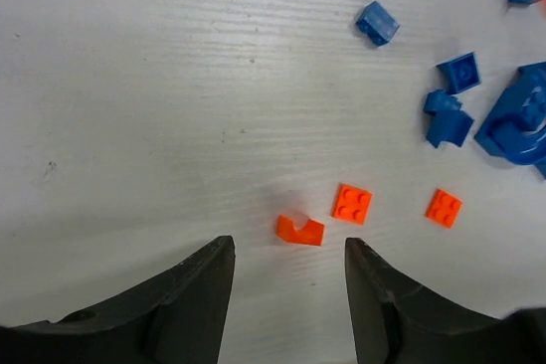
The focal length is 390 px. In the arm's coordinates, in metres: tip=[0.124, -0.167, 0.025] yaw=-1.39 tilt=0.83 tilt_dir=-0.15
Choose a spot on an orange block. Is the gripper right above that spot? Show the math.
Orange block: pixel (445, 207)
Going straight down, the gripper lands at: (281, 236)
Error right in the picture ≈ 0.090 m
Error up in the picture ≈ 0.008 m
Picture right, in the arm's axes = (cos(yaw), sin(yaw)) = (cos(-1.39), sin(-1.39)) = (0.180, -0.984)
Picture up, in the arm's axes = (-sin(yaw), cos(yaw)) = (0.984, 0.180)
Move = error right × picture right + error up × picture up = 0.090 × (0.180, -0.984) + 0.008 × (0.984, 0.180) = (0.024, -0.087) m
Goal = tip + move = (0.124, -0.167) + (0.024, -0.087) = (0.148, -0.254) m
Distance to move = √(0.024² + (-0.087)²) = 0.090 m
Lined up (within 0.02 m)? 0.090 ≥ 0.02, so no
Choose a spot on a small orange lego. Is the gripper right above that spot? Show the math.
Small orange lego: pixel (312, 232)
Going straight down, the gripper lands at: (281, 236)
Error right in the picture ≈ 0.014 m
Error up in the picture ≈ 0.002 m
Picture right, in the arm's axes = (cos(yaw), sin(yaw)) = (cos(-1.39), sin(-1.39)) = (0.180, -0.984)
Picture up, in the arm's axes = (-sin(yaw), cos(yaw)) = (0.984, 0.180)
Move = error right × picture right + error up × picture up = 0.014 × (0.180, -0.984) + 0.002 × (0.984, 0.180) = (0.004, -0.013) m
Goal = tip + move = (0.124, -0.167) + (0.004, -0.013) = (0.128, -0.180) m
Distance to move = √(0.004² + (-0.013)²) = 0.014 m
Lined up (within 0.02 m)? 0.014 < 0.02, so yes
